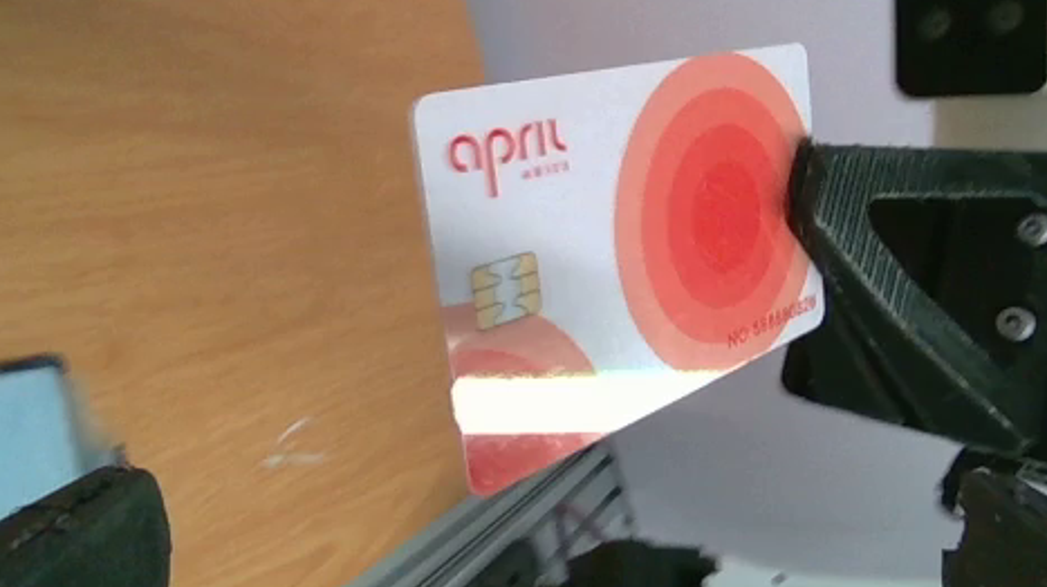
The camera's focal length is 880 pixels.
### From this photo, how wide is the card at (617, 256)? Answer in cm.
Close to 5.1 cm.

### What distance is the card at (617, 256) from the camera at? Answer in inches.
5.0 in or so.

